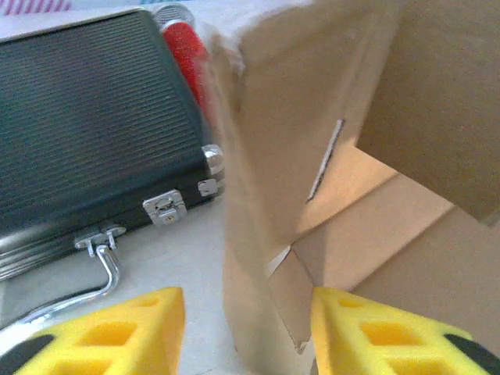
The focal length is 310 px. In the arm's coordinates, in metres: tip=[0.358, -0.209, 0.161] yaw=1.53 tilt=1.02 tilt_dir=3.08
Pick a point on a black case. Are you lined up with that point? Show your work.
Black case: pixel (103, 130)
Where the gripper would land if lowered straight down: (240, 346)
Offset right in the image ≈ -0.102 m
Offset up in the image ≈ 0.134 m
Image right, in the arm's axes = (cos(yaw), sin(yaw)) = (cos(1.53), sin(1.53)) = (0.041, 0.999)
Image up, in the arm's axes = (-sin(yaw), cos(yaw)) = (-0.999, 0.041)
Move = offset right * image right + offset up * image up = -0.102 * (0.041, 0.999) + 0.134 * (-0.999, 0.041) = (-0.138, -0.096) m
Target = tip + move = (0.358, -0.209) + (-0.138, -0.096) = (0.220, -0.305) m
Distance to move = sqrt((-0.138)^2 + (-0.096)^2) = 0.168 m
Lined up (within 0.02 m)? 0.168 >= 0.02, so no
